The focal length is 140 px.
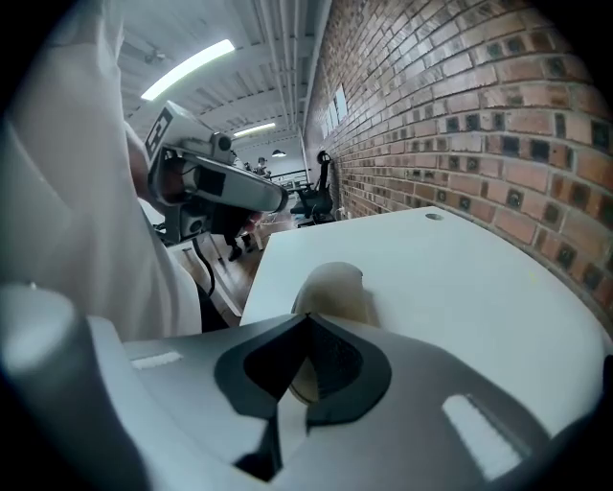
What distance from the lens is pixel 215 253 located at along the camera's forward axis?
217.7 cm

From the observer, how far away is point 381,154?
69.4 cm

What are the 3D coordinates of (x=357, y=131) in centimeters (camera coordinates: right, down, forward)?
(35.2, -81.5, 86.7)

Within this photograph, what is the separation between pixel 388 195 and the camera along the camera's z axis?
74.3 centimetres

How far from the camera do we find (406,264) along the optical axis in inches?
9.01

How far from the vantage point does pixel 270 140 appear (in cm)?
334.4

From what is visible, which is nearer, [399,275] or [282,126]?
[399,275]

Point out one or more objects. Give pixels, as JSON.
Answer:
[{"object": "case", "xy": [329, 285]}]

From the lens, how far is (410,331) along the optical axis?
0.133 m

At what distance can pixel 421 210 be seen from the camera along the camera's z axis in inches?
16.50

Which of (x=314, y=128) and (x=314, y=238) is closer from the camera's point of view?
(x=314, y=238)

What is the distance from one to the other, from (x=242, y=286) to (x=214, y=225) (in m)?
1.471

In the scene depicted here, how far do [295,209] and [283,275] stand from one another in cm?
177.4

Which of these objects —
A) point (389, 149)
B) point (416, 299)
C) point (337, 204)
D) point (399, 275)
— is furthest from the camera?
point (337, 204)

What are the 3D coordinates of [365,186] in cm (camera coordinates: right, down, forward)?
(42.4, -43.6, 101.0)

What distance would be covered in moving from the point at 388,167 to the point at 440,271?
69.4cm

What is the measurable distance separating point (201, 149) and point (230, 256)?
6.880ft

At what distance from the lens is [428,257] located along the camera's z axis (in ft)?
0.750
